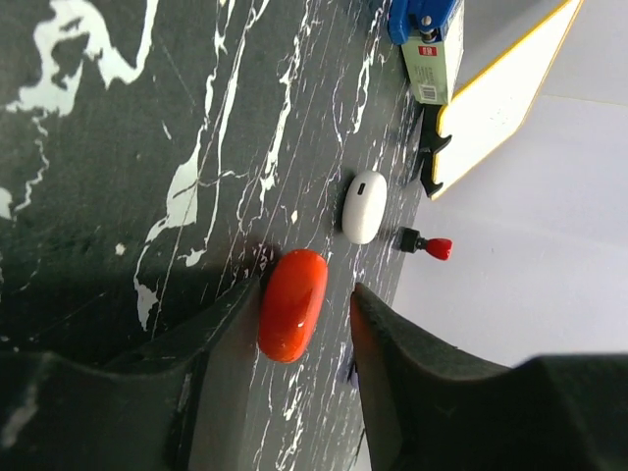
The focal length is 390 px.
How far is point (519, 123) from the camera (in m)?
0.65
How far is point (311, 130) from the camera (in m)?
0.17
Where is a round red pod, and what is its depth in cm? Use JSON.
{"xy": [292, 299], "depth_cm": 14.5}
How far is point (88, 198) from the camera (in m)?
0.08
